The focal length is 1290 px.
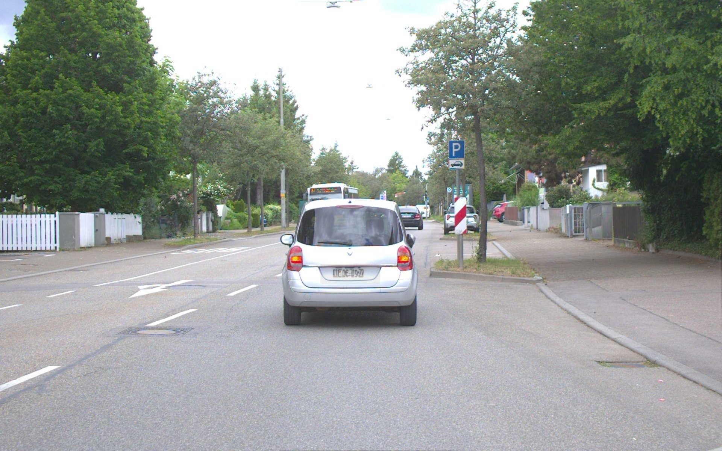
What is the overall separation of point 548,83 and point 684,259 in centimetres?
501

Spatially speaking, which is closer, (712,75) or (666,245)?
(712,75)

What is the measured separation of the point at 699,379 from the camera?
36.6 ft

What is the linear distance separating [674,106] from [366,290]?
10642 millimetres

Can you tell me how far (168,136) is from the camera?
48.7 m

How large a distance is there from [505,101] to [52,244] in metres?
22.3

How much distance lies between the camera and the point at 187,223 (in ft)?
212

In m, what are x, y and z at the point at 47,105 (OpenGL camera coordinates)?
(-11.18, 4.14, -46.30)

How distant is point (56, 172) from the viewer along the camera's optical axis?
47.3 metres

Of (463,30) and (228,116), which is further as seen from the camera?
(228,116)

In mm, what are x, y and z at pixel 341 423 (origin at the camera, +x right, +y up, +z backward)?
(-123, -1424, -9112)

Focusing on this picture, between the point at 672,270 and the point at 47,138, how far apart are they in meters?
28.2

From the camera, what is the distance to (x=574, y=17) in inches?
1081

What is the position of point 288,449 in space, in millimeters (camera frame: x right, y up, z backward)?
(-444, -1438, -8163)

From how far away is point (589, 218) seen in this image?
49.3 m

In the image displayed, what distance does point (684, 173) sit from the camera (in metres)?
30.3

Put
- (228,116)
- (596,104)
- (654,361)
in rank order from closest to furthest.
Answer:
(654,361), (596,104), (228,116)

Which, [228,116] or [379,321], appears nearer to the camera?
[379,321]

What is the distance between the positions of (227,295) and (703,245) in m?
12.1

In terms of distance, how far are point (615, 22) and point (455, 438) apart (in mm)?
17770

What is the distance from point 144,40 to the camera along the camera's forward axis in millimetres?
48730

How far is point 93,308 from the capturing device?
19.7 meters

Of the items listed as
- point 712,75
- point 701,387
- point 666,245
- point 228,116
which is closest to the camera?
point 701,387
